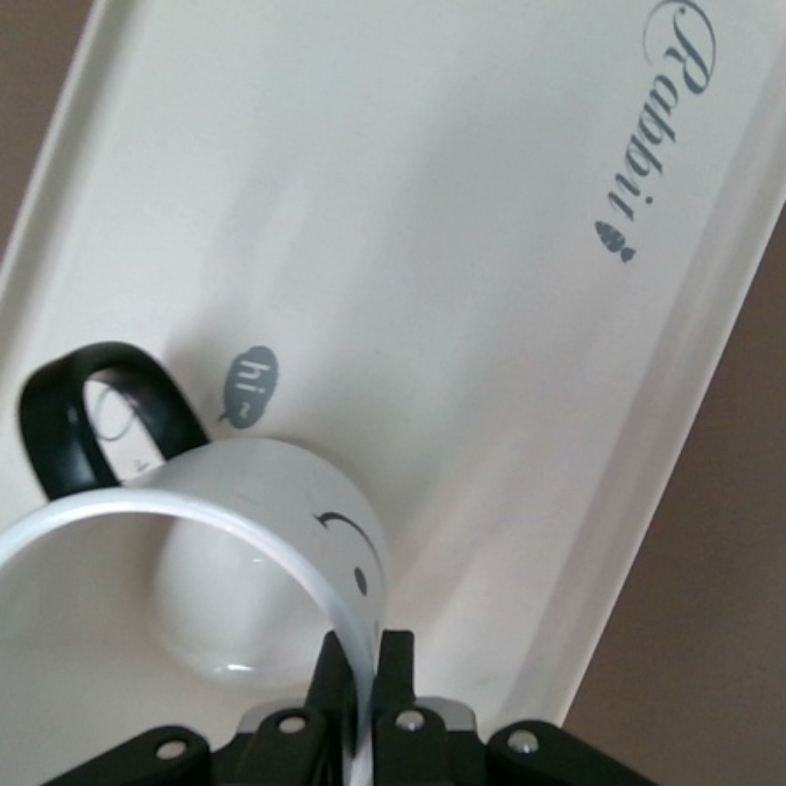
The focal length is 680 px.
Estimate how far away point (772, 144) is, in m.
0.233
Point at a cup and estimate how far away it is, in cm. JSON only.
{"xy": [174, 595], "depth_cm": 21.0}
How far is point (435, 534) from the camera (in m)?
0.233
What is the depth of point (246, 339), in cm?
22.2
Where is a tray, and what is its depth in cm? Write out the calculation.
Location: (460, 221)
Opposite edges: (35, 170), (699, 401)
Size in the image = sqrt((699 - 35)^2 + (401 - 170)^2) = 703 px
Real size ≈ 23.1 cm
Depth = focal length * real size / size in the image = 680 * 23.1 / 703 = 22.3 cm
